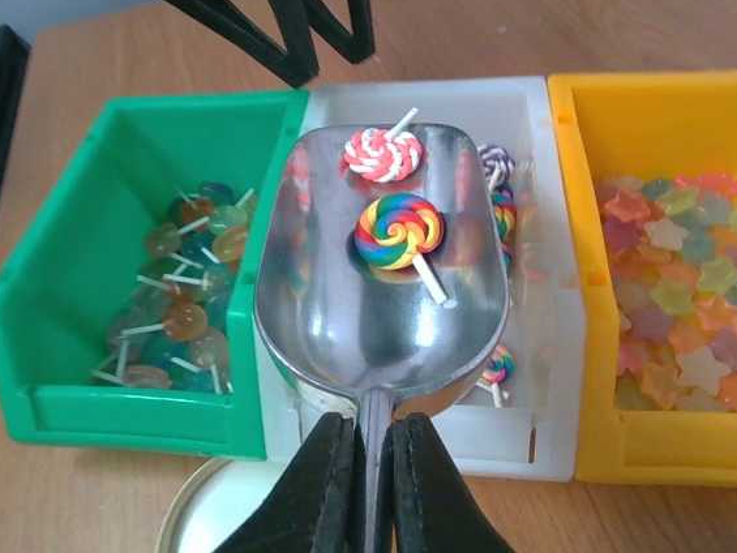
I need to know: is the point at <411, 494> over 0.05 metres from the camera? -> yes
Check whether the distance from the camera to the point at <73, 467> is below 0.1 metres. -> no
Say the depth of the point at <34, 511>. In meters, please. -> 0.240 metres
